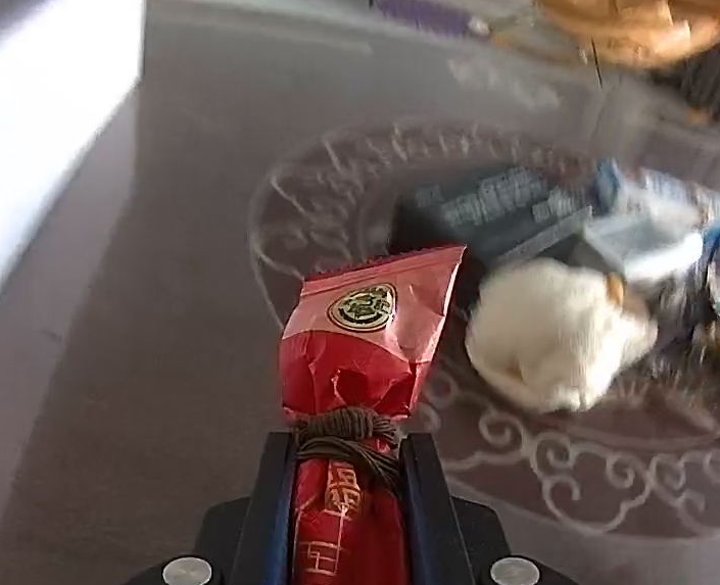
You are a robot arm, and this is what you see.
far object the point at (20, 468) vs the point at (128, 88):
The point at (128, 88)
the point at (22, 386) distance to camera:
21.2 cm
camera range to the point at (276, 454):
10.7 cm
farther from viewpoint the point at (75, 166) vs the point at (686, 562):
The point at (75, 166)
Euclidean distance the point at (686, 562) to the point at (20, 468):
24.3 cm
